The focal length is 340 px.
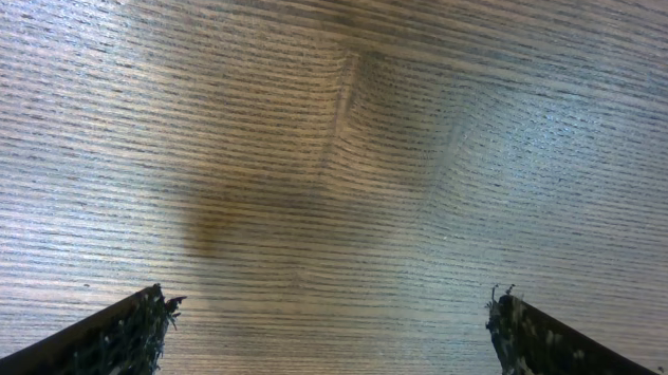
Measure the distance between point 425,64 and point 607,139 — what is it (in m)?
0.07

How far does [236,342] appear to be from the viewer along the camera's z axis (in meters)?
0.13

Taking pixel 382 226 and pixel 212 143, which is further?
pixel 382 226

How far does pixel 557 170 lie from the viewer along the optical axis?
4.58 inches

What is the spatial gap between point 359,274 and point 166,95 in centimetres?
8.4

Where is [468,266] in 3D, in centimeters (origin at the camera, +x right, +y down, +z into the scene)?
(5.1, 3.0, 13.0)

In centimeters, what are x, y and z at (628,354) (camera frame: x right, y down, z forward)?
(15.2, 8.6, 17.5)

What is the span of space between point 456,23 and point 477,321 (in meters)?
0.12

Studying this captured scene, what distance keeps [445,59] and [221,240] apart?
8.6cm

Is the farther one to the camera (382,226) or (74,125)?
(382,226)

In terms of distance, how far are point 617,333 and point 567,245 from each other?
0.244 ft

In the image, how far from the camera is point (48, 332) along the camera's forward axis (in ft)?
0.38

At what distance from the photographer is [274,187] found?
0.10m

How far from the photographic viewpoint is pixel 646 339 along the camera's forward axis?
0.17 meters

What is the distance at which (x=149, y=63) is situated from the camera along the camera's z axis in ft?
0.28

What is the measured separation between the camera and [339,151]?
10.2cm

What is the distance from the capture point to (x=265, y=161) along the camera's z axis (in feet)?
0.33

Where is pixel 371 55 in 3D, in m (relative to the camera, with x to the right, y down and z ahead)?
(0.010, -0.035, 0.091)

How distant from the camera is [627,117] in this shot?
0.365 feet

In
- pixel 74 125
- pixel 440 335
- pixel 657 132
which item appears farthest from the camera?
pixel 440 335

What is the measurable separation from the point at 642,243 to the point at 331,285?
0.424 feet

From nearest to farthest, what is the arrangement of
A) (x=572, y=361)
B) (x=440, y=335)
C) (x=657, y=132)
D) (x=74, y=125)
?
(x=572, y=361) < (x=74, y=125) < (x=657, y=132) < (x=440, y=335)

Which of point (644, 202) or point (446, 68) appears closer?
point (446, 68)
